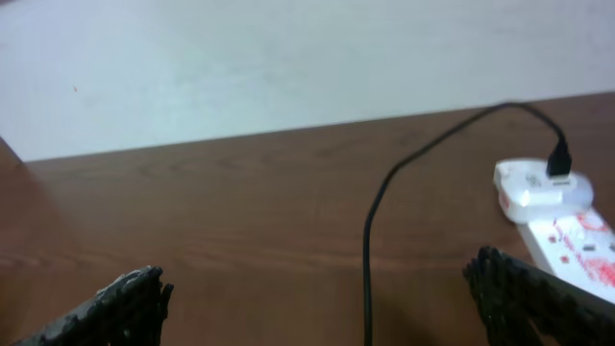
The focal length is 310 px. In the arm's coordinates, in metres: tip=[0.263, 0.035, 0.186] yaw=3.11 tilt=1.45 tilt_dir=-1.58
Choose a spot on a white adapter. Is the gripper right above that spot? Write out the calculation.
White adapter: pixel (539, 196)
Spot straight below the gripper: below the picture
Gap right in the picture ≈ 0.194 m
Gap up in the picture ≈ 0.170 m
Picture right, in the arm's axes = (cos(yaw), sin(yaw)) = (cos(3.11), sin(3.11)) = (-1.000, 0.032)
Picture up, in the arm's axes = (-sin(yaw), cos(yaw)) = (-0.032, -1.000)
Move = gap right × picture right + gap up × picture up = 0.194 × (-1.000, 0.032) + 0.170 × (-0.032, -1.000) = (-0.199, -0.164) m
Goal = tip + move = (0.263, 0.035) + (-0.199, -0.164) = (0.064, -0.129) m
Distance to move = √((-0.199)² + (-0.164)²) = 0.258 m
Lined up (within 0.02 m)? 0.258 ≥ 0.02, so no
